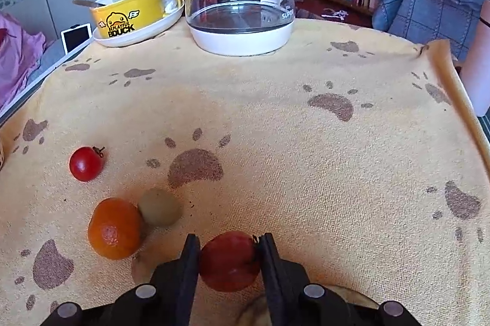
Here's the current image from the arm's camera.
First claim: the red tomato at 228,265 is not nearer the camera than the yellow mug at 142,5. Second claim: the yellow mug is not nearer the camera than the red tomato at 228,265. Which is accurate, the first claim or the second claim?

the second claim

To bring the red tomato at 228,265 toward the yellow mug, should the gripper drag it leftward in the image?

yes

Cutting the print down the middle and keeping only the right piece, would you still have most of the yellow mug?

no

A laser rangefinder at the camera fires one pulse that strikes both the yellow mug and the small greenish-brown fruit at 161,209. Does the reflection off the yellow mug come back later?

yes

